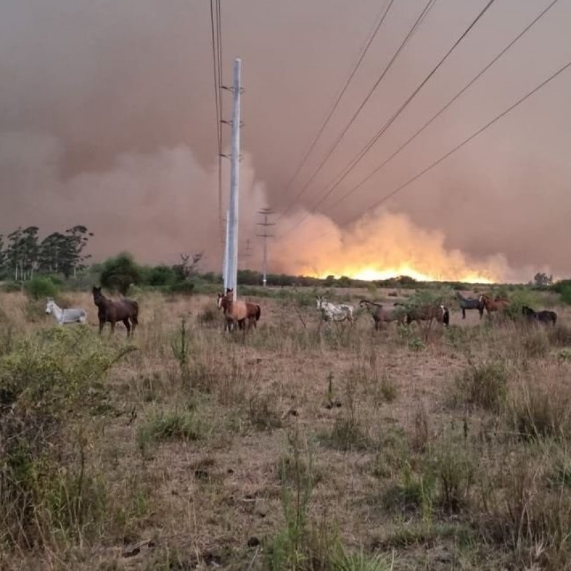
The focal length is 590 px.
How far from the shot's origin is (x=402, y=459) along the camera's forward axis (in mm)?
5348

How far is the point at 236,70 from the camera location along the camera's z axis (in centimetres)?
2733

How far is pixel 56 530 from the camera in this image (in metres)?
3.66

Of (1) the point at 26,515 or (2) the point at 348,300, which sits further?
(2) the point at 348,300

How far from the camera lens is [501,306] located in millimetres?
29812

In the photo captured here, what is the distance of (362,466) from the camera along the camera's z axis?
216 inches

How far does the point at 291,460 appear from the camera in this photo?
542 centimetres

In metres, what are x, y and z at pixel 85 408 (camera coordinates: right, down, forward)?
(-1.52, 0.94, 4.50)

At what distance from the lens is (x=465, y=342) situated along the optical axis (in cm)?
1594

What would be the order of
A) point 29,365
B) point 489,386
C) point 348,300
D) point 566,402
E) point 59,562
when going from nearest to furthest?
point 59,562, point 29,365, point 566,402, point 489,386, point 348,300

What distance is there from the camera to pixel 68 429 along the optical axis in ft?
14.2

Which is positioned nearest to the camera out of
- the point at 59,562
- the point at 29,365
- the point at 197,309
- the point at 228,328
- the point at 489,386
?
the point at 59,562

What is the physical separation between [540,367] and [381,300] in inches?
1531

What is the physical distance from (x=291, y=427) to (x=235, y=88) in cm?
2279

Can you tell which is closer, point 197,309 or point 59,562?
point 59,562

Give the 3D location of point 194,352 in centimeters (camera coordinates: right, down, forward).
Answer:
(-171, 126, 1106)

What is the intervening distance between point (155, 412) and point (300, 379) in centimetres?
371

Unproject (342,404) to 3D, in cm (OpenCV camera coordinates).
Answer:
(78, 163, 809)

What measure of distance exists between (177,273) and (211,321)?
39.2 meters

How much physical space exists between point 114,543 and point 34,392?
1209 millimetres

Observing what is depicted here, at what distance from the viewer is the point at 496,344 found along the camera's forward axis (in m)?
14.9

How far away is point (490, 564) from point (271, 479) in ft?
6.81

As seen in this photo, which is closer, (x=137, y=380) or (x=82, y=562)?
(x=82, y=562)
